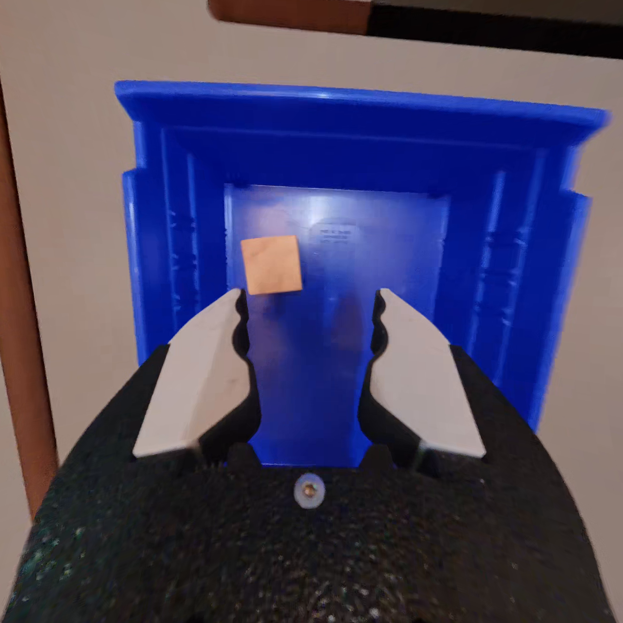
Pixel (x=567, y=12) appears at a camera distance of 191 mm.
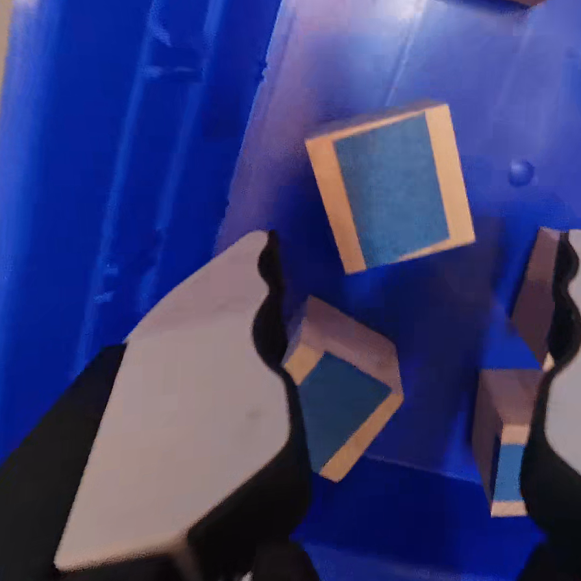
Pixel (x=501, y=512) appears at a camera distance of 178 mm.
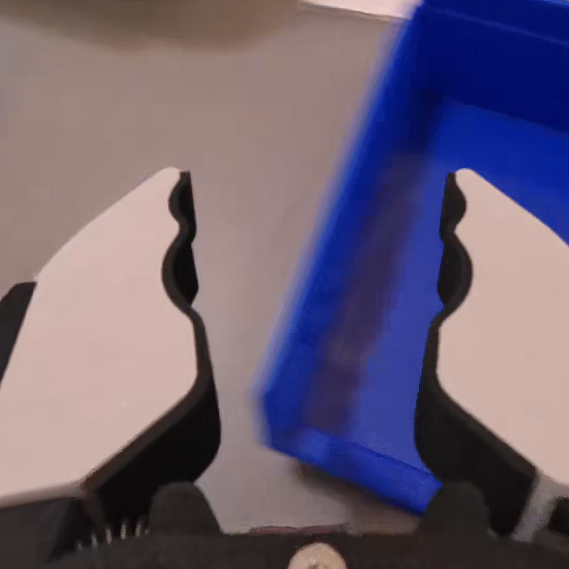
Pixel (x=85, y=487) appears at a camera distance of 67 mm.
